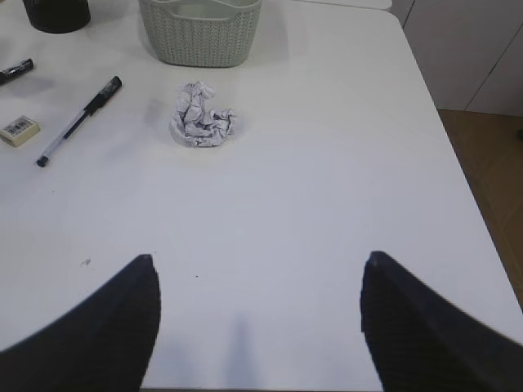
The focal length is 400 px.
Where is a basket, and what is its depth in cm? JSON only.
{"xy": [193, 33], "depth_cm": 48.0}
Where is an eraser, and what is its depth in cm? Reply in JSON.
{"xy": [22, 128], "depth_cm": 41.9}
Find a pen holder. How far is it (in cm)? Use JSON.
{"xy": [57, 16], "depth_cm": 53.1}
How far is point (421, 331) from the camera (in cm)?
8.1
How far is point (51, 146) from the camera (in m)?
0.417
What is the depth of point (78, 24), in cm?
55.3
